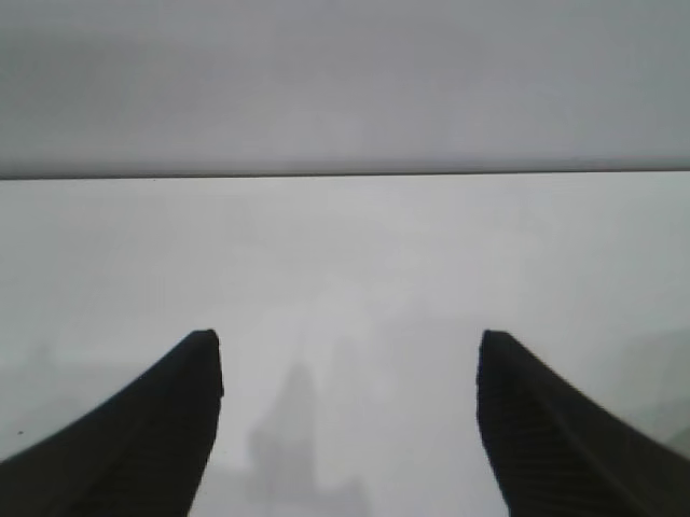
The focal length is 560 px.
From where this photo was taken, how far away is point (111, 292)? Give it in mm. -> ~261 mm
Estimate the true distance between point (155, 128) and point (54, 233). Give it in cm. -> ~7.1 cm
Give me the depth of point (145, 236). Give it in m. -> ~0.276 m
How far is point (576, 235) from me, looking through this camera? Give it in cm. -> ~35.3 cm
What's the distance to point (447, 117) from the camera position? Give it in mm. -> ~321 mm
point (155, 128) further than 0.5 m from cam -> No
